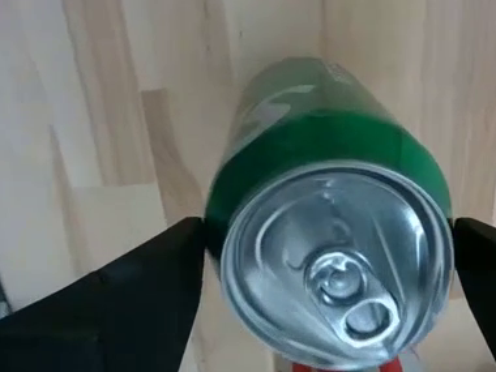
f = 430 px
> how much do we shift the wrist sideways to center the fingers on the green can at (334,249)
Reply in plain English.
0.003 m to the left, approximately.
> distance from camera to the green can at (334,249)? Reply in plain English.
Maybe 0.090 m.
